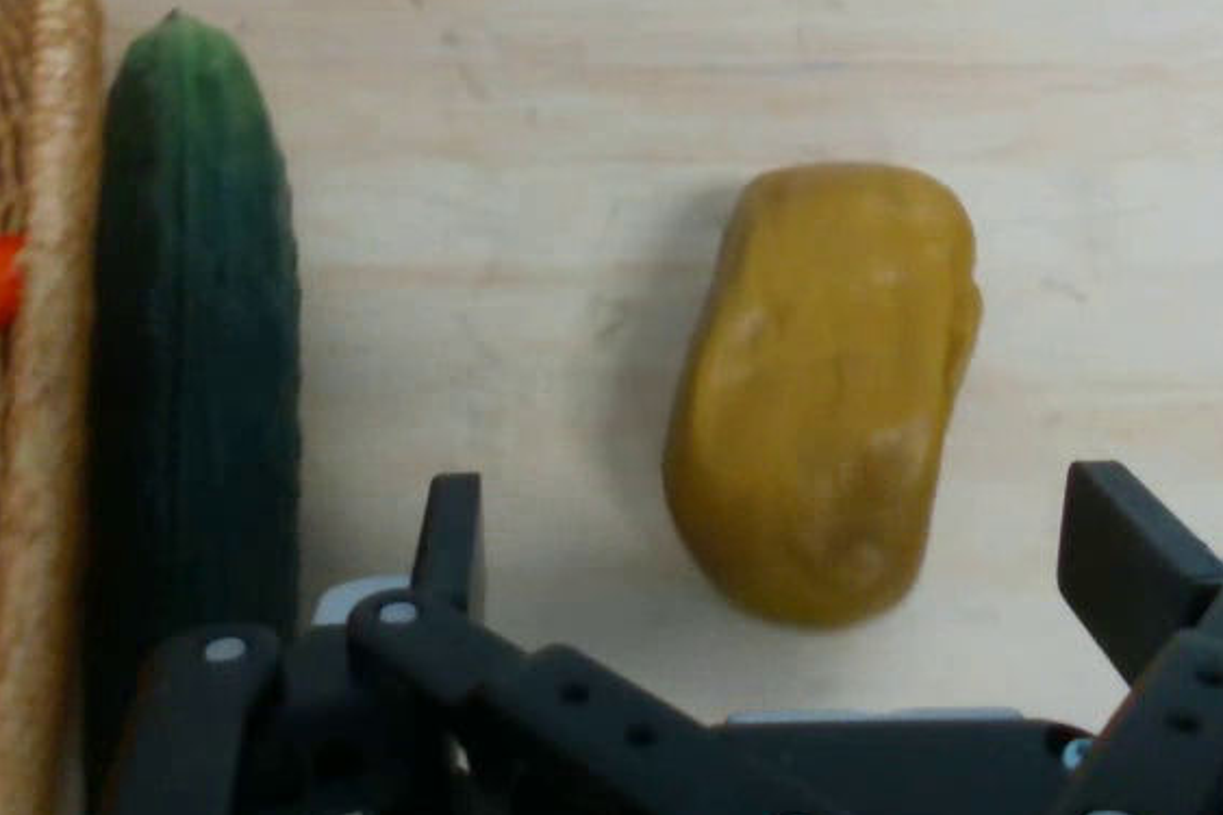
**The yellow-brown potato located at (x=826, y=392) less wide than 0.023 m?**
no

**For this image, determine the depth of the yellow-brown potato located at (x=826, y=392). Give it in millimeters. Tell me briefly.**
The distance from the camera to the yellow-brown potato located at (x=826, y=392) is 220 mm.

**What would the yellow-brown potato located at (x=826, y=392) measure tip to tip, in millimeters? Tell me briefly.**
Physically, the yellow-brown potato located at (x=826, y=392) is about 82 mm in length.

